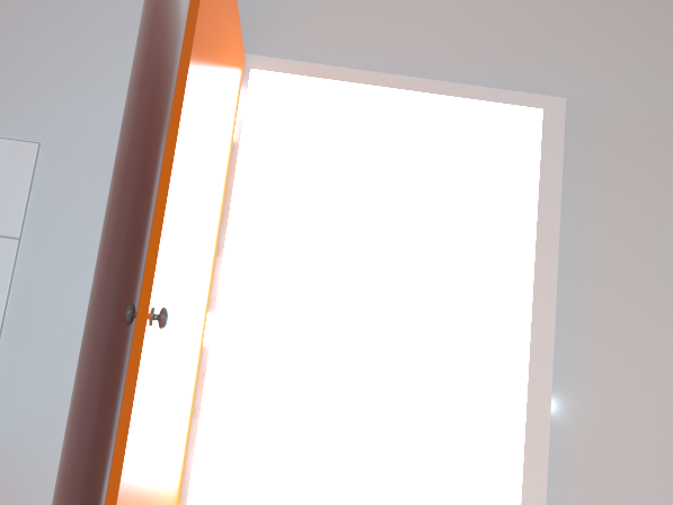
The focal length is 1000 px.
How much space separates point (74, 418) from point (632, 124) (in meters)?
1.90

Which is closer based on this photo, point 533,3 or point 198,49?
point 198,49

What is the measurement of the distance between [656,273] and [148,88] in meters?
1.54

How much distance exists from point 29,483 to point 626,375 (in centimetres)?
171

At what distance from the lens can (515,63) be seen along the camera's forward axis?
297cm

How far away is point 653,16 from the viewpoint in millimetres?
3062

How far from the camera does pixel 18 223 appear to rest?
5.79 feet

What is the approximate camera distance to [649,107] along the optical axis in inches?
118

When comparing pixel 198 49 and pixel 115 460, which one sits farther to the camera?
pixel 198 49

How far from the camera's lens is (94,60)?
1.86 m

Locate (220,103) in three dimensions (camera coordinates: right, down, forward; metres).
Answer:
(-0.28, -0.36, 2.38)

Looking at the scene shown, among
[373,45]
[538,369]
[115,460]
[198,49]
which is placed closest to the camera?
[115,460]

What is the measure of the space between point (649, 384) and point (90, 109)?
173 centimetres

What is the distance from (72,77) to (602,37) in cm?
177

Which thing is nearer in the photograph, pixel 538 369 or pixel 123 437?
pixel 123 437

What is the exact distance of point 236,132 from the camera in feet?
9.15

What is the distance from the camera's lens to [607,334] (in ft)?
9.24

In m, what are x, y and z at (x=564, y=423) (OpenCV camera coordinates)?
(0.60, 0.45, 2.75)

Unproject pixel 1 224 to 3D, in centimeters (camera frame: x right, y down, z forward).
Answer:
(-60, -5, 176)

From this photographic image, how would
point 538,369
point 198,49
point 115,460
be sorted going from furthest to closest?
point 538,369 > point 198,49 > point 115,460

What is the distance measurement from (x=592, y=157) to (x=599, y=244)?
256 millimetres

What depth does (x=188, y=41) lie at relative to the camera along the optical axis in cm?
187

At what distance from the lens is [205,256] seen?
246 cm
